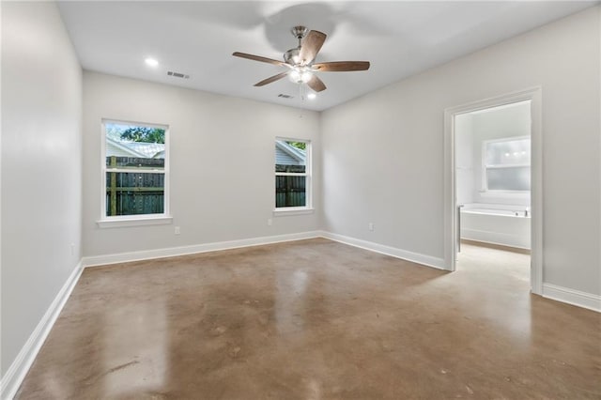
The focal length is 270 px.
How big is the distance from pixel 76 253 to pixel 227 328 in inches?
103

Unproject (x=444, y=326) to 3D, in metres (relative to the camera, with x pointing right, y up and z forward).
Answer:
(1.21, -1.06, 2.29)

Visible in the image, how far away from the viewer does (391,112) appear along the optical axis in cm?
455

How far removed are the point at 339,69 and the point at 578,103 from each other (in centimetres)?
235

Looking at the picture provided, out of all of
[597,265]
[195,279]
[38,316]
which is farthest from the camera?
[195,279]

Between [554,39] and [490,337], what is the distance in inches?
118

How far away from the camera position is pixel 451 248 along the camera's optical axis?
12.2 ft

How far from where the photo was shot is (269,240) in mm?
5582

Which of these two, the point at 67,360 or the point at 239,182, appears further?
the point at 239,182

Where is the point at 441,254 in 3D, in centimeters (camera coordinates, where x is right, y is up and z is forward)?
(199, -77, 385)

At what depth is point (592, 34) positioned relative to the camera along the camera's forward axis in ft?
8.42

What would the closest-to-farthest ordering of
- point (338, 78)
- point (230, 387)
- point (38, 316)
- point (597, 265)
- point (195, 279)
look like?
point (230, 387), point (38, 316), point (597, 265), point (195, 279), point (338, 78)

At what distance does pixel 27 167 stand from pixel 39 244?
0.62 m

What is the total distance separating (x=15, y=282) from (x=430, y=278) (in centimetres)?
386

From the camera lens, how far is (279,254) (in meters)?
4.64

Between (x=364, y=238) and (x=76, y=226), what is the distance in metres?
4.42

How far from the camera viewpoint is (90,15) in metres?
2.70

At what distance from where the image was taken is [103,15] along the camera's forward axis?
270 centimetres

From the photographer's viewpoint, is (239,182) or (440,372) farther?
(239,182)

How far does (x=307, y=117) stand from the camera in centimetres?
607

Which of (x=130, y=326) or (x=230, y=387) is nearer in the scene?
(x=230, y=387)

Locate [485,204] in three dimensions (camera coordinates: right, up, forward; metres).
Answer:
(4.15, -0.09, 6.14)

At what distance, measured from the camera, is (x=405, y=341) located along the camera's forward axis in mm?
2066
